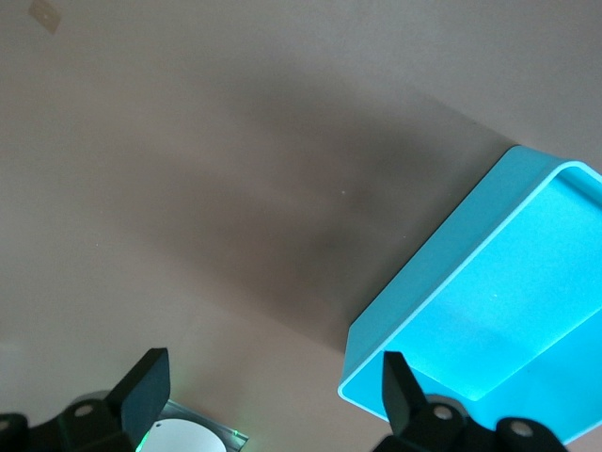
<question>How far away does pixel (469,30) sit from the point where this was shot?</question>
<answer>32.7 cm</answer>
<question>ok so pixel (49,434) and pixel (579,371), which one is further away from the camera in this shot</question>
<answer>pixel (579,371)</answer>
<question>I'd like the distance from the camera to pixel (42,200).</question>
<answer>46.4 cm</answer>
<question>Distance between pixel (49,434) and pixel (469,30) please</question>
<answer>39.5 cm</answer>
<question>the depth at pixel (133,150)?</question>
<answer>41.8 cm</answer>
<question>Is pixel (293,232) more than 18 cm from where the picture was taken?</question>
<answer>yes</answer>
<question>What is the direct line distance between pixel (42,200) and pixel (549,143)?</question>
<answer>59.2 cm</answer>
